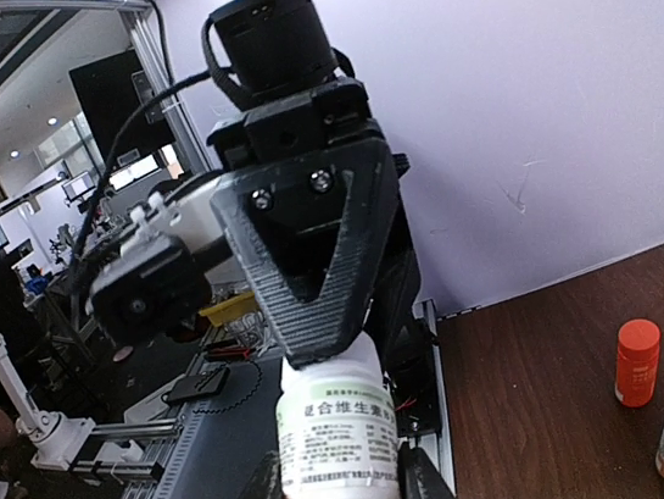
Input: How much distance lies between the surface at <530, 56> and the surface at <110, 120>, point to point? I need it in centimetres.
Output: about 76.8 centimeters
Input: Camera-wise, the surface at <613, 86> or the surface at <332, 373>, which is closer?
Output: the surface at <332, 373>
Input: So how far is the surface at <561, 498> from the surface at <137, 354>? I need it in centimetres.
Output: about 314.4 centimeters
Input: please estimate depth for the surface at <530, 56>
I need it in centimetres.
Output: about 56.8 centimeters
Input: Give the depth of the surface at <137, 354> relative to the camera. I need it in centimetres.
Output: about 289.9 centimeters
